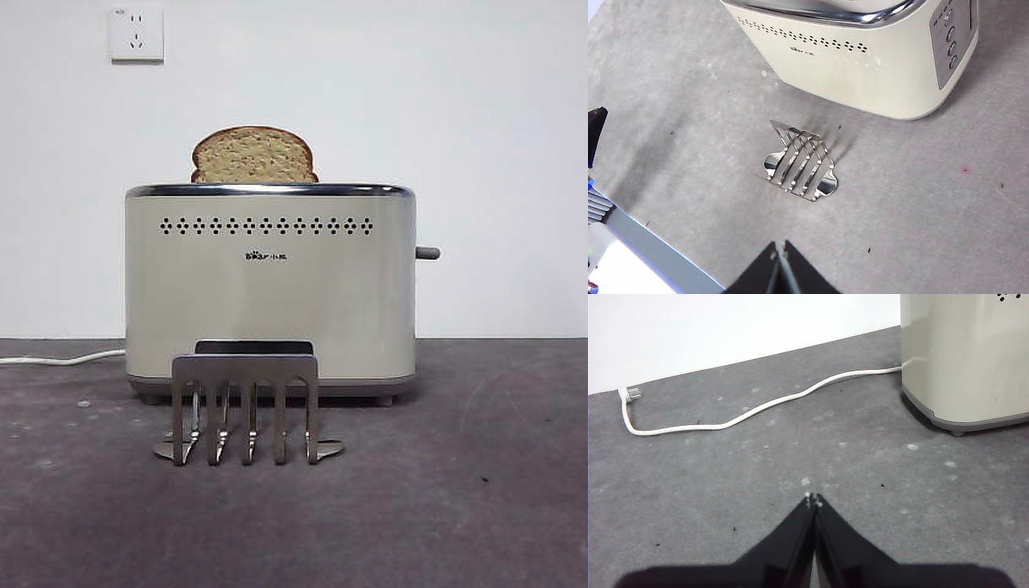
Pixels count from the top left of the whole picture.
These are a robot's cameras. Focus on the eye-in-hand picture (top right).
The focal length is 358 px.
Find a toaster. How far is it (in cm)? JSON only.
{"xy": [862, 55], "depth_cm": 32.8}
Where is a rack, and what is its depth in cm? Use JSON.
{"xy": [802, 159], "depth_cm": 47.7}
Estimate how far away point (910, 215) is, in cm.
39.3
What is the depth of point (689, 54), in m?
0.664
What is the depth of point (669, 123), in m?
0.622
